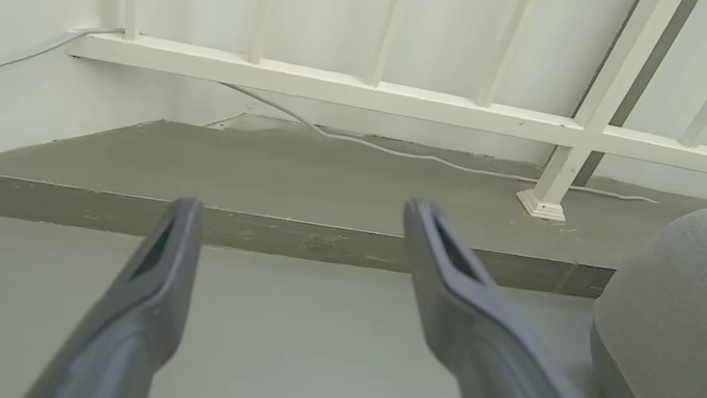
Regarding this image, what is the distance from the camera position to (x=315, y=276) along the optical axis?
0.81m

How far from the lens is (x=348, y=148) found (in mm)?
1024

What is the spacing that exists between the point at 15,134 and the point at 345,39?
2.066 ft

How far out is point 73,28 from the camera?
0.69m

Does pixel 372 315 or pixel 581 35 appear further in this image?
pixel 581 35

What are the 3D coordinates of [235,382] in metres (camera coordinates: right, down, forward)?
(-0.145, 0.227, 0.618)

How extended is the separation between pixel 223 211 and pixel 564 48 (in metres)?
0.78

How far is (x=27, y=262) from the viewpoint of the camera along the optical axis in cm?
66.0

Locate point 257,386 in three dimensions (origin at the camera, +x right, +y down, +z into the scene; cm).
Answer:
(-11.9, 23.1, 62.3)

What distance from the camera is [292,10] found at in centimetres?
96.9

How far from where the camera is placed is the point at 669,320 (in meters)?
0.62

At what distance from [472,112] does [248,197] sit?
39.2 cm

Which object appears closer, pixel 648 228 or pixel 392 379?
pixel 392 379

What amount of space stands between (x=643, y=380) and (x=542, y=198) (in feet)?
1.39

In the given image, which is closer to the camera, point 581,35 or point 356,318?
point 356,318

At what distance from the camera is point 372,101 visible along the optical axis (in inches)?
32.36

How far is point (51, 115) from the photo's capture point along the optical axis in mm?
743

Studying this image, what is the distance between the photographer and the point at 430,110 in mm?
848

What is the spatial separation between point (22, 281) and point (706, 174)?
1.41 metres

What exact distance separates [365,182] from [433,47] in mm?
326

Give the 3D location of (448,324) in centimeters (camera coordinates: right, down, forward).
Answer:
(1.4, 1.9, 8.1)
